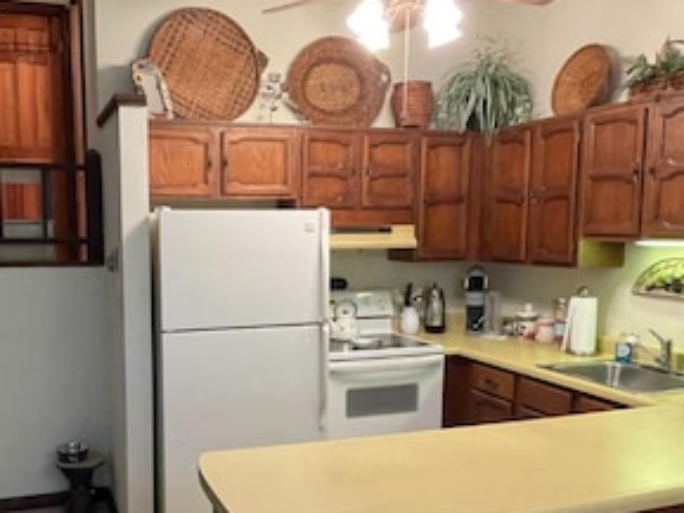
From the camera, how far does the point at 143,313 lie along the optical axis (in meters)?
2.89

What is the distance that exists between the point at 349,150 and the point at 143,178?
4.11 feet

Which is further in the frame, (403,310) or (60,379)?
(403,310)

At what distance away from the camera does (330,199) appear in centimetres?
369

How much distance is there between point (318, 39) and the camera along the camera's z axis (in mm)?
3960

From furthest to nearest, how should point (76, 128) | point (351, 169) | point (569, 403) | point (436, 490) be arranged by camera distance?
point (76, 128), point (351, 169), point (569, 403), point (436, 490)

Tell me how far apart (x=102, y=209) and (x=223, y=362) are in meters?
1.17

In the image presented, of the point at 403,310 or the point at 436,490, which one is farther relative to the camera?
the point at 403,310

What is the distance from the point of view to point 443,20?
252cm

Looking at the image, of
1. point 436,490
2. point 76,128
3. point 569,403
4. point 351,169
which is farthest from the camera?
point 76,128

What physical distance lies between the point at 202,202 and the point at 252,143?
0.40 m

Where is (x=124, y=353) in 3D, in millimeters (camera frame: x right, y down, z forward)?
(-980, 437, 2908)

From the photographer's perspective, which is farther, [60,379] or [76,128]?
[76,128]

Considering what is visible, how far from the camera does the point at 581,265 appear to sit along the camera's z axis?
3470mm

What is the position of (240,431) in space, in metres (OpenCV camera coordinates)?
(-0.47, 0.80, 3.01)

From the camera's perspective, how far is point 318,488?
61.6 inches

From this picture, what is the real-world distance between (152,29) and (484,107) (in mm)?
1850

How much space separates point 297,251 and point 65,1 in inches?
123

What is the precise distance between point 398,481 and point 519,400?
1.74m

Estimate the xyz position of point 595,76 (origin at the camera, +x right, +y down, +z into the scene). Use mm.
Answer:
(1191, -856, 3579)

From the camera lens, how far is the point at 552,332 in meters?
3.83

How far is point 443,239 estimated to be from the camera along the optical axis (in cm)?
397

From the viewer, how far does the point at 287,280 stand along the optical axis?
3070 mm
